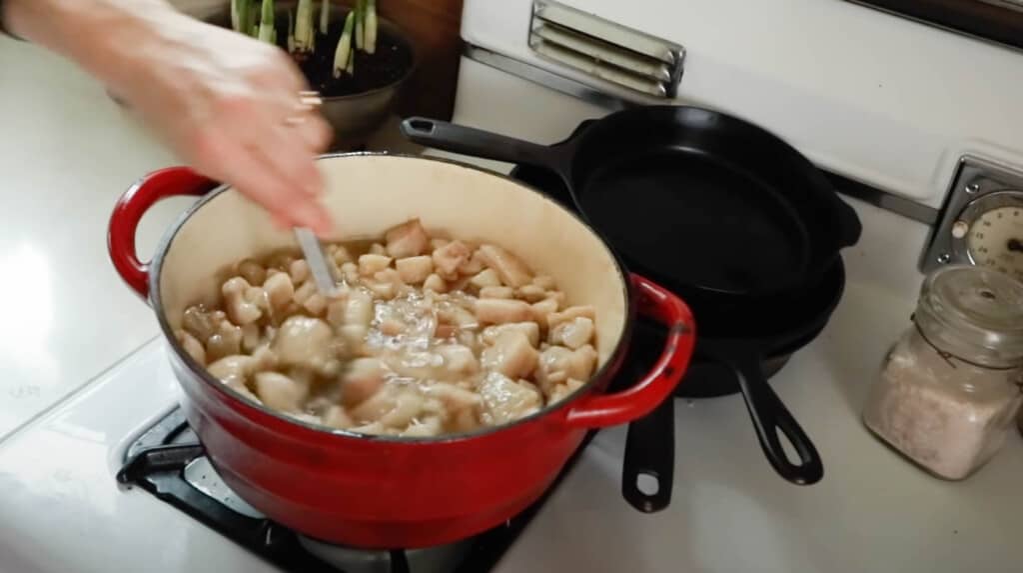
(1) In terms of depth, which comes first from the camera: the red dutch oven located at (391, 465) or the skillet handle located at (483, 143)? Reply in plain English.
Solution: Pretty sure it's the red dutch oven.
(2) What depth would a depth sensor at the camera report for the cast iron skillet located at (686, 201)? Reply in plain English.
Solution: Around 1.30 metres.
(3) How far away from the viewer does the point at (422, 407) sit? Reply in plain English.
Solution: I'd estimate 1.07 metres.
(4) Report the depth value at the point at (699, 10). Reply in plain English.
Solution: Estimated at 1.28 metres.
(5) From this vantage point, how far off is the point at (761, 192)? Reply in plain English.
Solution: It's 1.31 metres away.
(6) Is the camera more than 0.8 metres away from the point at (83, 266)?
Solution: Yes
